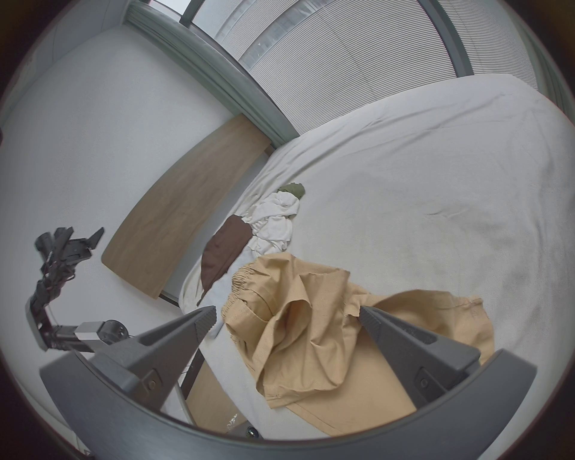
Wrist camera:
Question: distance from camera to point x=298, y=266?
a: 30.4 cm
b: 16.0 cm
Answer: a

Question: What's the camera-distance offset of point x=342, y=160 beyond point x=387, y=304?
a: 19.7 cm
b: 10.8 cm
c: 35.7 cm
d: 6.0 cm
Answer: c

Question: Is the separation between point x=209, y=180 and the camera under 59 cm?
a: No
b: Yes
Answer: a

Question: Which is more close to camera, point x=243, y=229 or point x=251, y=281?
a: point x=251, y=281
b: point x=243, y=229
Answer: a

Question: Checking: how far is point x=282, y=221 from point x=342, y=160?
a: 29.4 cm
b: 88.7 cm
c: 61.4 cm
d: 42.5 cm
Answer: a

